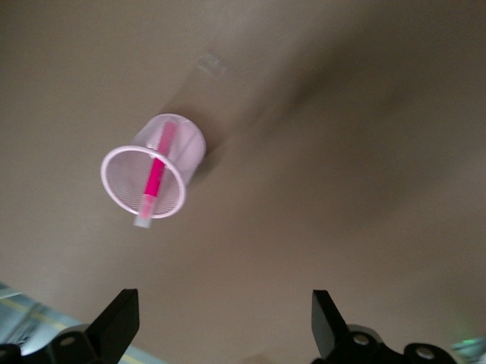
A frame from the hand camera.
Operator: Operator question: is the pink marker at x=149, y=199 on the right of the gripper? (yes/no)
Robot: no
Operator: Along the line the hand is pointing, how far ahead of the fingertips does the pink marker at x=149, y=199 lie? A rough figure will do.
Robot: 16 cm
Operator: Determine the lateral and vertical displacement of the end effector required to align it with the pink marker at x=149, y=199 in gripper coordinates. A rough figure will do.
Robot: 9 cm to the left, 3 cm up
